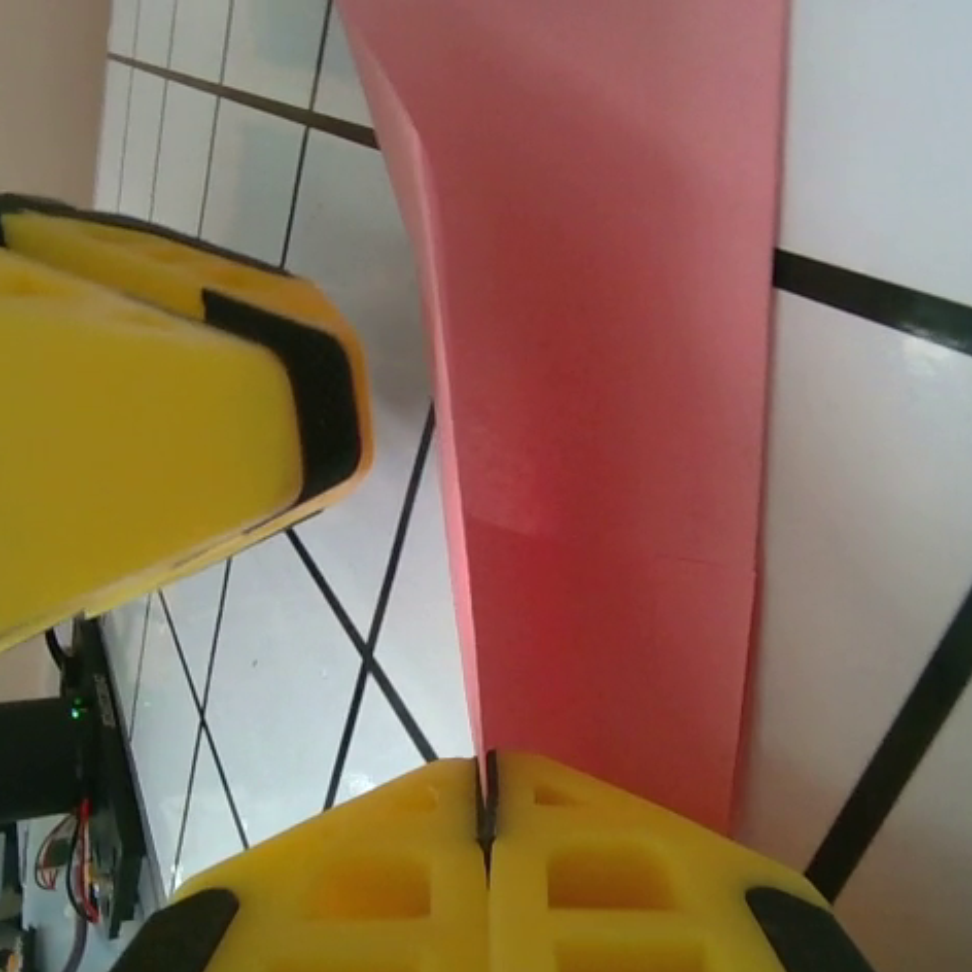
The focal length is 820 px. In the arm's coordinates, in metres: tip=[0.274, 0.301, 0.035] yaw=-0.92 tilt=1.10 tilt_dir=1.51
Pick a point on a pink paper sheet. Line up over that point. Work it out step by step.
Pink paper sheet: pixel (579, 145)
Spot straight below the gripper: (612, 784)
Gap right in the picture ~ 0.002 m
Gap up in the picture ~ 0.087 m
Picture right, in the arm's axes = (cos(yaw), sin(yaw)) = (cos(-0.92), sin(-0.92)) = (0.606, -0.796)
Picture up, in the arm's axes = (-sin(yaw), cos(yaw)) = (0.796, 0.606)
Move = gap right * picture right + gap up * picture up = 0.002 * (0.606, -0.796) + 0.087 * (0.796, 0.606) = (0.070, 0.051) m
New position = tip + move = (0.274, 0.301) + (0.070, 0.051) = (0.344, 0.352) m
Length of the move = sqrt(0.070**2 + 0.051**2) = 0.087 m
Lined up before moving (within 0.02 m)? 0.087 >= 0.02, so no
